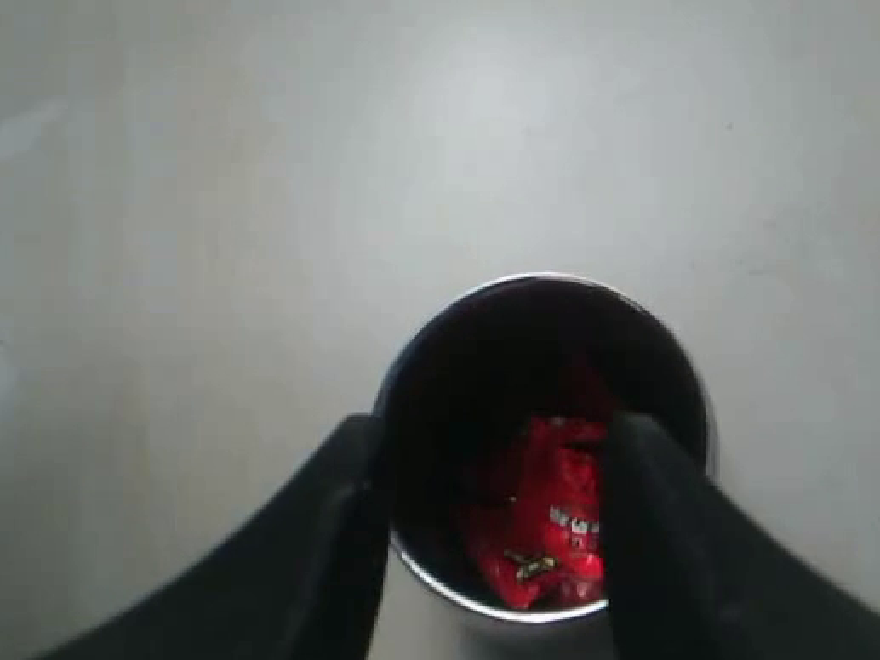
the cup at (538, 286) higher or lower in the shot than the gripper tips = higher
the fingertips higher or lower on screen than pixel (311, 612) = higher
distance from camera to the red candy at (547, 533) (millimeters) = 180
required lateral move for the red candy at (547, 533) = right
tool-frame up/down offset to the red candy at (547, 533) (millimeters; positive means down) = 48
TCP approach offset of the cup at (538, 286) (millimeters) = 61
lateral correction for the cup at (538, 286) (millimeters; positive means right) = 9
